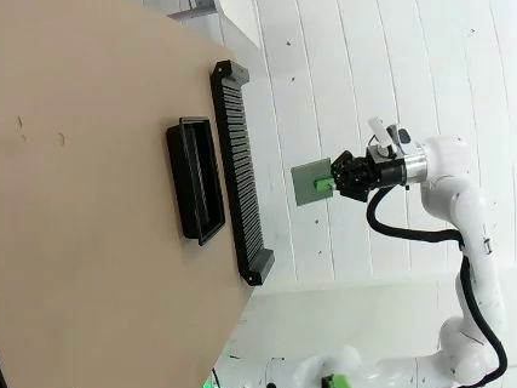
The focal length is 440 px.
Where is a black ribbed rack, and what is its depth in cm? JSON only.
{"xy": [230, 75], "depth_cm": 84.7}
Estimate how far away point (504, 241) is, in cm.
185.3
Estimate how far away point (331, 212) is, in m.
2.050
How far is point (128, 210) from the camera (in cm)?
49.6
